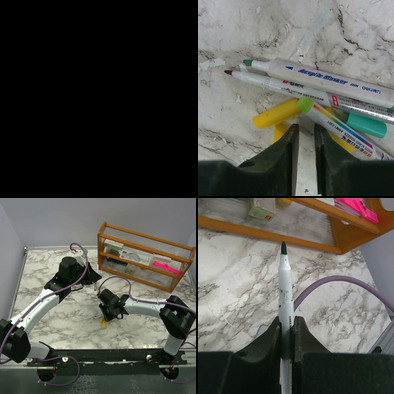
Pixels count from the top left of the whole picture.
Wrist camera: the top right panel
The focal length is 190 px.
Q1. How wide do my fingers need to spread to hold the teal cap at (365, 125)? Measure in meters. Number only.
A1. 0.011

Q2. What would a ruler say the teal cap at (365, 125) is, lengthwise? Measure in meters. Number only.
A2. 0.032

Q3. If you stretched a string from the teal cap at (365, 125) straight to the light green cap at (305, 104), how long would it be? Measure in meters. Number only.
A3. 0.044

